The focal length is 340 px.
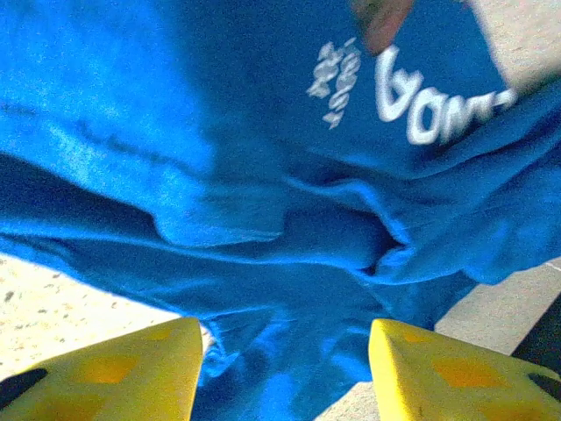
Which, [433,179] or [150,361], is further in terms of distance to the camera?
[433,179]

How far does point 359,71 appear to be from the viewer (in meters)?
0.130

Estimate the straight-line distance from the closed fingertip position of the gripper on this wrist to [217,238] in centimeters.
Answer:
3.9

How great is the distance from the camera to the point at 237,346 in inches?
6.95

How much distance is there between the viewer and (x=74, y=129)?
0.084 m

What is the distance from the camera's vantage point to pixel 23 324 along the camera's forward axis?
124mm

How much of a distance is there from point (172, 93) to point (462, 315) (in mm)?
363

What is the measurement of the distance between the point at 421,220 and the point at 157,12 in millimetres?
137

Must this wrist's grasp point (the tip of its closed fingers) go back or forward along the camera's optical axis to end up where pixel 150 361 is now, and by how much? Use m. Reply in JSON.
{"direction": "back", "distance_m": 0.027}

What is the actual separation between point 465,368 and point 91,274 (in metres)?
0.121

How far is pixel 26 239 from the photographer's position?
0.109 m

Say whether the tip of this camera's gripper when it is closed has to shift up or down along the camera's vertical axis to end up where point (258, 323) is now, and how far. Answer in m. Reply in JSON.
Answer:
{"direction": "down", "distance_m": 0.025}

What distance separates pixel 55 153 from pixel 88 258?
0.153ft

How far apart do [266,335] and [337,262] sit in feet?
0.215

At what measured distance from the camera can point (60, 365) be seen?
0.213 ft

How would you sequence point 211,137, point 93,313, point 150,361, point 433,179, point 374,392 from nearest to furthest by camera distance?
point 150,361
point 211,137
point 93,313
point 433,179
point 374,392

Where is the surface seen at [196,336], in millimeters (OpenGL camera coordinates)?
(-22, -33, -89)

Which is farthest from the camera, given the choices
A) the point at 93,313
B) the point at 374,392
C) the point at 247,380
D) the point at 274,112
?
the point at 374,392

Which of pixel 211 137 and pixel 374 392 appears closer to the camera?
pixel 211 137

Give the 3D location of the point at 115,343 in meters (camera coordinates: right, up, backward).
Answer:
(-0.036, -0.029, -0.074)

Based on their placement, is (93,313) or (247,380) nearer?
(93,313)

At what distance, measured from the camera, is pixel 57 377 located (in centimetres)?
6.1

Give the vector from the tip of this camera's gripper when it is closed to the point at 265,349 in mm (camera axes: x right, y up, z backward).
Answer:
(-10, -43, -97)

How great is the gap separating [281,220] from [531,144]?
16.6cm

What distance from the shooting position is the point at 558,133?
202 mm

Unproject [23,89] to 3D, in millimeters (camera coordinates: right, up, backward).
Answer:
(-59, 28, -78)

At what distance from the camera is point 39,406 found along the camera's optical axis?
0.179 ft
